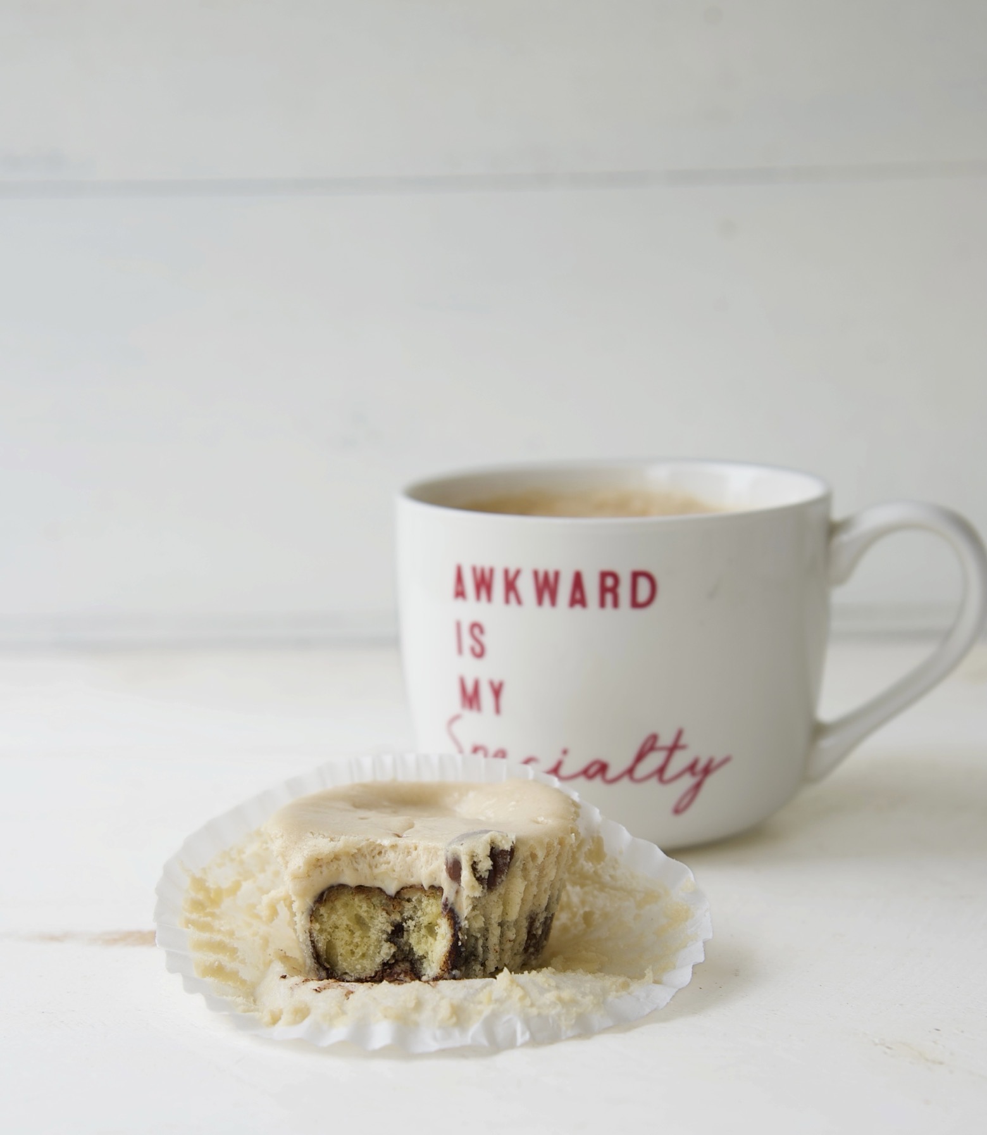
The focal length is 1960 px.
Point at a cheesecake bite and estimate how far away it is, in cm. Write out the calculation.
Position in the image: (423, 875)
Opposite edges: (287, 887), (569, 864)
Apparent size = √((569 − 287)² + (887 − 864)²) = 283 px
Physical size ≈ 5.6 cm
Distance from the camera = focal length × physical size ÷ apparent size = 1960 × 5.6 ÷ 283 = 38.8 cm
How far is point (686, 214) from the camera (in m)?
0.621
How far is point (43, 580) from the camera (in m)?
0.664
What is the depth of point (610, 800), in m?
0.444
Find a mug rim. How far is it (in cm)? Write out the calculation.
Position in the image: (616, 464)
Opposite edges: (402, 488), (827, 485)
Apparent size = √((827 − 402)² + (488 − 485)²) = 425 px
Physical size ≈ 10.9 cm
Distance from the camera = focal length × physical size ÷ apparent size = 1960 × 10.9 ÷ 425 = 50.3 cm
